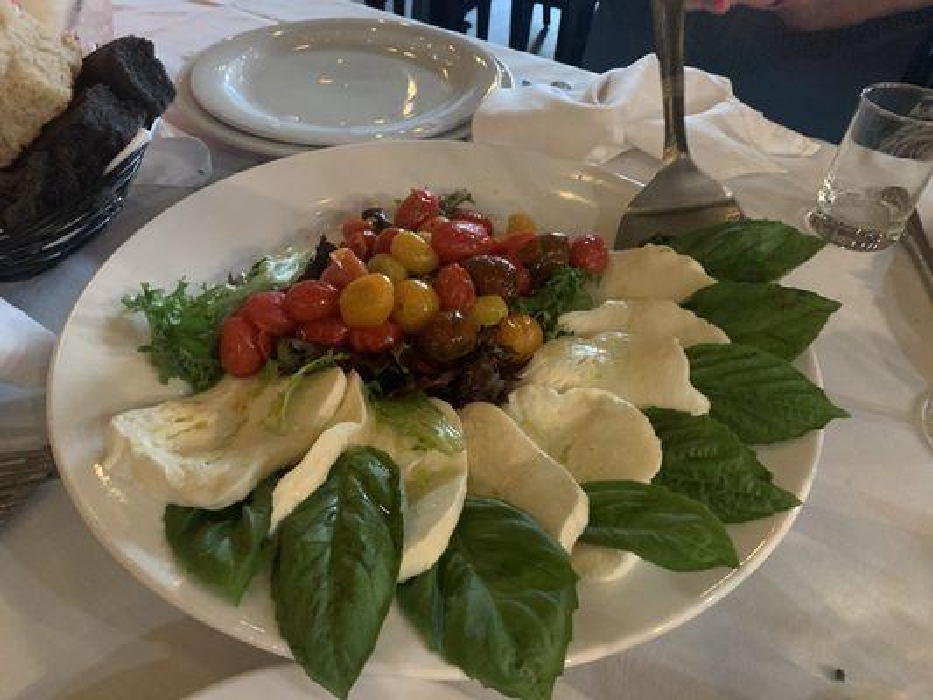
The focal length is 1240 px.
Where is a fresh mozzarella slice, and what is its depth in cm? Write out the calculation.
Location: (221, 438)
Opposite edges: (107, 469), (340, 401)
Apparent size = sqrt((340 - 107)^2 + (469 - 401)^2) = 243 px
Actual size ≈ 10.4 cm
Distance from the camera = focal length * actual size / apparent size = 1240 * 10.4 / 243 = 53.1 cm
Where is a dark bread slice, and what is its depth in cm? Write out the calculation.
Location: (130, 74)
Opposite edges: (90, 55), (174, 98)
Apparent size = sqrt((174 - 90)^2 + (98 - 55)^2) = 94 px
Actual size ≈ 5.0 cm
Distance from the camera = focal length * actual size / apparent size = 1240 * 5.0 / 94 = 66.0 cm
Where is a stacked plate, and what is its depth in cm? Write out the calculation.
Location: (336, 86)
Opposite edges: (179, 93), (508, 76)
Apparent size = sqrt((508 - 179)^2 + (93 - 76)^2) = 329 px
Actual size ≈ 21.6 cm
Distance from the camera = focal length * actual size / apparent size = 1240 * 21.6 / 329 = 81.4 cm
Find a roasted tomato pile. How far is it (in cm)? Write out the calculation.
Location: (415, 291)
Opposite edges: (223, 329), (604, 252)
Apparent size = sqrt((604 - 223)^2 + (329 - 252)^2) = 389 px
Actual size ≈ 18.9 cm
Distance from the camera = focal length * actual size / apparent size = 1240 * 18.9 / 389 = 60.2 cm
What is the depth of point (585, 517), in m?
0.495
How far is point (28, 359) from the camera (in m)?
0.567
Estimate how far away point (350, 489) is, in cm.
50.1
